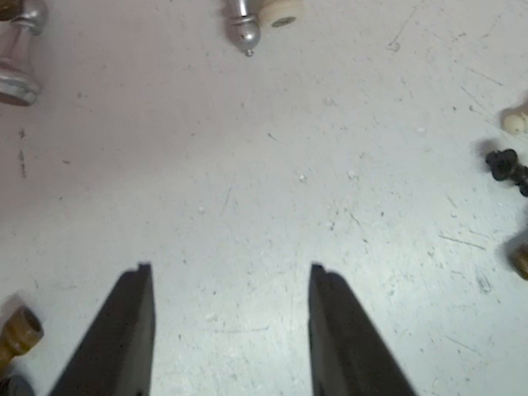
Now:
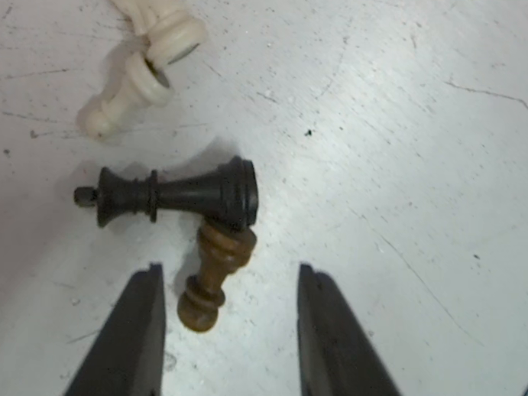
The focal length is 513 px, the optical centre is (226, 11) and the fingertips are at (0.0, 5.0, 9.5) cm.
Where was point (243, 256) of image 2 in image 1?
out of view
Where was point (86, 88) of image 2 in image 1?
[506, 100]
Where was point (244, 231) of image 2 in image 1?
out of view
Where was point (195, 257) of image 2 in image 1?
out of view
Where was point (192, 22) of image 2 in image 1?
out of view
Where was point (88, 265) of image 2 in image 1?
[468, 199]
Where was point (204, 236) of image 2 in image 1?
out of view
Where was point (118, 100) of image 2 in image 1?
out of view
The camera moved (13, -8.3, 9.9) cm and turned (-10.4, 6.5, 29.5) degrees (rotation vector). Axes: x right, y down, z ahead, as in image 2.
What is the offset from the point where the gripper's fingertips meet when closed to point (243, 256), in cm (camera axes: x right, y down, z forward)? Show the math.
In image 1: out of view, so can't triangulate
Estimated depth ≈ 13.3 cm
Right of the camera ≈ 0.4 cm
Down from the camera ≈ 6.0 cm
From the fingertips = (right, down, depth) - fingertips = (0.4, 6.0, 13.3) - (0.0, 5.0, 9.5) = (0.4, 1.0, 3.8) cm
Between the fingers? no
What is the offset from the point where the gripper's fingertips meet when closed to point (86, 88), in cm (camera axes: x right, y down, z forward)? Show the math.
In image 1: (506, 100)
Lens distortion: small
Corrected for the turn = (506, 100) rotated by (10.4, -6.5, -29.5) degrees = (423, -120)
Disparity in x = 423 - 86 = 337 px
Pixels from centre = 423 - 226 = 197 px
Depth = (focal length · move right - pixels from centre · move ahead) / disparity = (513 · 13 - 197 · 9.9) / 337 = (6669 - 1950.3) / 337 = 4718.7 / 337 = 14.0 cm
Right of the camera = (x - centre x) · depth / focal length = (86 - 226) · 14.0 / 513 = -3.8 cm
Down from the camera = (y - centre y) · depth / focal length = (88 - 11) · 14.0 / 513 = 2.1 cm
From the fingertips = (right, down, depth) - fingertips = (-3.8, 2.1, 14.0) - (0.0, 5.0, 9.5) = (-3.8, -2.9, 4.5) cm
Between the fingers? no
